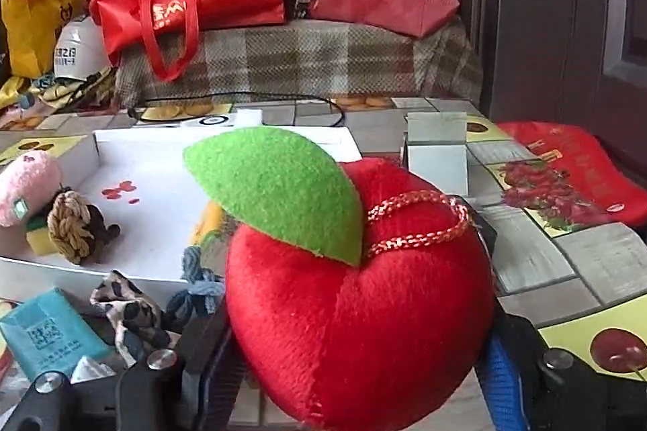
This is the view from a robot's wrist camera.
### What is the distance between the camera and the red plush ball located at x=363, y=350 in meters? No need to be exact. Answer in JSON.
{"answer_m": 0.07}

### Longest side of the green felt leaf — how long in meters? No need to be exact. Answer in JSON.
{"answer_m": 0.04}

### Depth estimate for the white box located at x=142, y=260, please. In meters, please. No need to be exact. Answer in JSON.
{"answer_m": 0.27}

